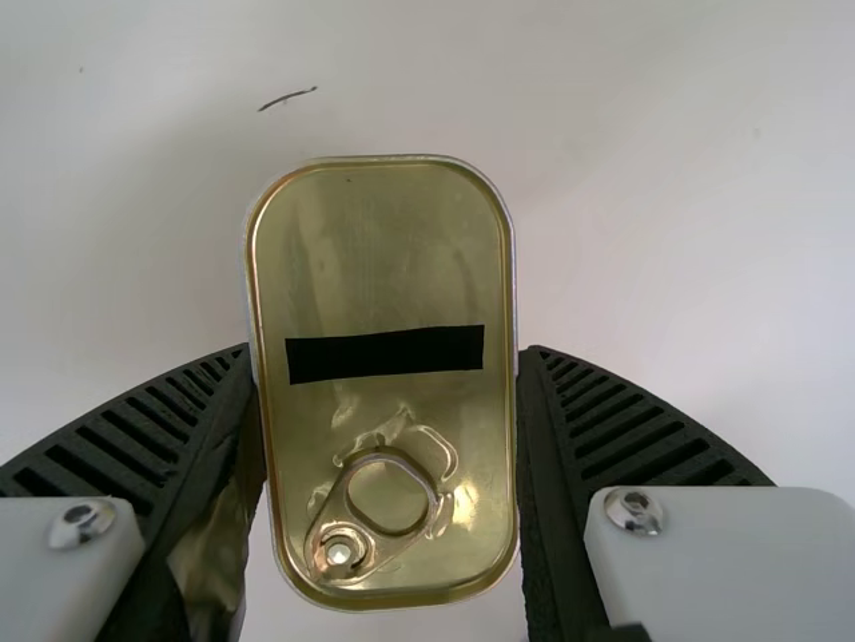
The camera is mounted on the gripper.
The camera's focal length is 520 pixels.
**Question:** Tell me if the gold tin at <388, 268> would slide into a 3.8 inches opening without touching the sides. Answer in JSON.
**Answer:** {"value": true}

